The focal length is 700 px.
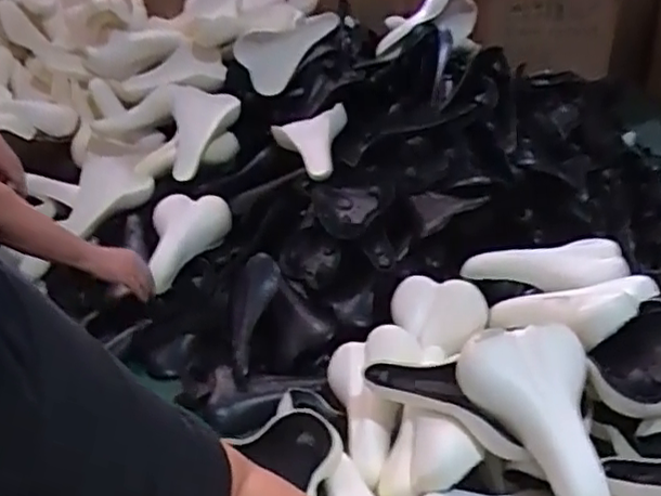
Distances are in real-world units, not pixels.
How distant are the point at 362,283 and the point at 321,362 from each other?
0.154 meters

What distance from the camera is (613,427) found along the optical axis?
0.928m

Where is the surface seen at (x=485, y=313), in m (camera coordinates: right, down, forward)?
(0.246, 0.104, 1.102)

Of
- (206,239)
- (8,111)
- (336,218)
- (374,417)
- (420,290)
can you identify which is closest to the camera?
(374,417)

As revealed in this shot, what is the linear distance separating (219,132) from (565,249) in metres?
0.768

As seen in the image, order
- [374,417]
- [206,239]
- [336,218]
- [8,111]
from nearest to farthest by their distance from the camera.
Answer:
[374,417] < [336,218] < [206,239] < [8,111]

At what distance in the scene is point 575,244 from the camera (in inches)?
45.10

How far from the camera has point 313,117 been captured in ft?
4.612

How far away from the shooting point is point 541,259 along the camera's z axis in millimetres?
1125

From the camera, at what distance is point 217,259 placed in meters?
1.311

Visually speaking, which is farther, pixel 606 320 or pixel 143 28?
pixel 143 28

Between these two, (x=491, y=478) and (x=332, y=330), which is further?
(x=332, y=330)

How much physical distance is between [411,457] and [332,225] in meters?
0.502

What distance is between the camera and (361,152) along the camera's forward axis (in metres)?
1.357

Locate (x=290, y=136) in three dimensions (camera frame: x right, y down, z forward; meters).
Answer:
(-0.077, -0.217, 1.360)

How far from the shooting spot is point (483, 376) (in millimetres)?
861

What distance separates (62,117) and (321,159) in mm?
690

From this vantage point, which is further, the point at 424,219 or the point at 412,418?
the point at 424,219

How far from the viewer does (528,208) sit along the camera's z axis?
1301 millimetres

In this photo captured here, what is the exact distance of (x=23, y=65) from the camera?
64.83 inches

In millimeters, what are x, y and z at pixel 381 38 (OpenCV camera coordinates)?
(110, -447, 1487)

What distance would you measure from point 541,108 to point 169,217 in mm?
741

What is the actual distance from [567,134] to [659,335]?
1.755 feet
